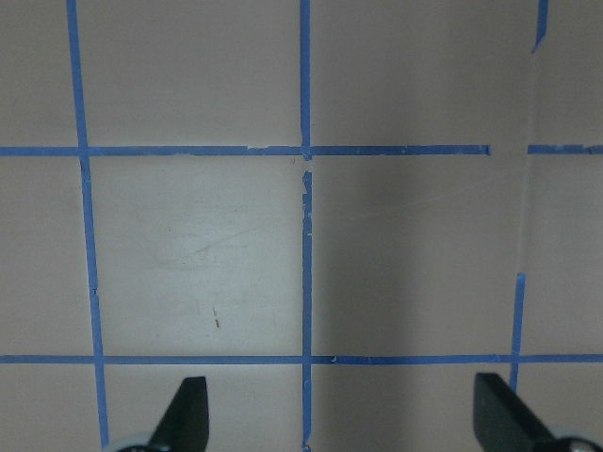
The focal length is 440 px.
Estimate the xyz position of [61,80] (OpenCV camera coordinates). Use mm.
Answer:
(-252, -154, 454)

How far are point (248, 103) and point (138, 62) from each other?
0.119 meters

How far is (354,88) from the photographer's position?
455 mm

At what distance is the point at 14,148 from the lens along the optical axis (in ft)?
1.525

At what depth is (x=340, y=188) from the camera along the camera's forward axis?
472mm

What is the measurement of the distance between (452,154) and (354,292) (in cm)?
18.3

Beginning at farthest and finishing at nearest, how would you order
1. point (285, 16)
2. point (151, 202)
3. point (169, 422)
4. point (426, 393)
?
point (426, 393) → point (151, 202) → point (285, 16) → point (169, 422)

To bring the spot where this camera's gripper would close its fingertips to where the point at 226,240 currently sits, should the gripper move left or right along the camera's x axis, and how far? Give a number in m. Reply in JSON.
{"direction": "left", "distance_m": 0.098}

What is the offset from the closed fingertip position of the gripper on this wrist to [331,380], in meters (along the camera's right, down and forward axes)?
(0.019, 0.120, 0.346)

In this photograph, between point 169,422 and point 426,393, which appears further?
point 426,393

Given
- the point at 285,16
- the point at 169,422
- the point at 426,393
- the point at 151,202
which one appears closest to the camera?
the point at 169,422

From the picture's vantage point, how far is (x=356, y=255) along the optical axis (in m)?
0.483

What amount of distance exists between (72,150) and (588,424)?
666mm

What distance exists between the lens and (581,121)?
460mm

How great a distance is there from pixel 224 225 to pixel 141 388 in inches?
8.56

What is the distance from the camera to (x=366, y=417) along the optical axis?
20.21 inches

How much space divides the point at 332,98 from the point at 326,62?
3.6cm

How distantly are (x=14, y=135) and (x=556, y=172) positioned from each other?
58.0cm

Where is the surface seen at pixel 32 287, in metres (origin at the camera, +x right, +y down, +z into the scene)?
(-0.305, 0.067, 0.489)

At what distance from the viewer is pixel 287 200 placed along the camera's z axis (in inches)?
18.65

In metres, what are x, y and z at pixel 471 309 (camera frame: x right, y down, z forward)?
(0.189, 0.092, 0.493)

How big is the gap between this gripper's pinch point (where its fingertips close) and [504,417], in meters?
0.058

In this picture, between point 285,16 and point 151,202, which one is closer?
point 285,16

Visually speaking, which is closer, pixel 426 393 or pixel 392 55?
pixel 392 55

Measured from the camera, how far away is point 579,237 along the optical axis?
0.479 m

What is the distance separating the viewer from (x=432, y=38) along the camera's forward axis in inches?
17.61

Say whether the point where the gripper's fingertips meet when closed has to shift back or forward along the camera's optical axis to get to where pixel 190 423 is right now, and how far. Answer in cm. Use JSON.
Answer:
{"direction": "back", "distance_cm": 3.5}
